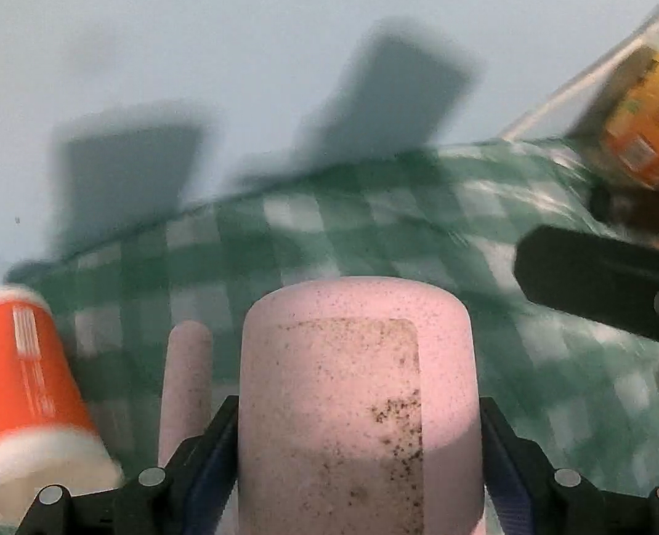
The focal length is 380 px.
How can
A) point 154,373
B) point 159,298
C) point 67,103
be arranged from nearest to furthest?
point 67,103
point 154,373
point 159,298

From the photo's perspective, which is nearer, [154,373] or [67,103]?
[67,103]

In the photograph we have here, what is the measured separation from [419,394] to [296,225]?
18.2cm

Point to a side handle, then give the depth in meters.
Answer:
[184, 379], 0.125 meters

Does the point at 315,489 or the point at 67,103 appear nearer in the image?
the point at 315,489

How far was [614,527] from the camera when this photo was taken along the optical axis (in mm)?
46

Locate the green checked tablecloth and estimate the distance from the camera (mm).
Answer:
[359,231], 247 mm

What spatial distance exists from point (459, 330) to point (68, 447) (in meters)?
0.15

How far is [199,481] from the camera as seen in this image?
2.74 inches

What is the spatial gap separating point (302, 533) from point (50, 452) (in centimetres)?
11.5

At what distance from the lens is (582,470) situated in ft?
0.58

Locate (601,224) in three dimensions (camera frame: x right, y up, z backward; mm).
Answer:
(234, 43, -267)

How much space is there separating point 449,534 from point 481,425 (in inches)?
1.29

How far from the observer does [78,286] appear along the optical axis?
21.8cm

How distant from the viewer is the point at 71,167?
173 millimetres

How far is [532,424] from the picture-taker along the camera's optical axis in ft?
0.64

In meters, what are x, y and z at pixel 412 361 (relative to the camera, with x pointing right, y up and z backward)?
(0.018, -0.021, -0.081)

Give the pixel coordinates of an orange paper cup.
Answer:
(21,398)

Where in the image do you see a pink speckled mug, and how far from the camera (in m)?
(359, 441), 0.072 m

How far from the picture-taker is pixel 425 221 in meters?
0.26

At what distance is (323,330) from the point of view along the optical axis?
0.08m
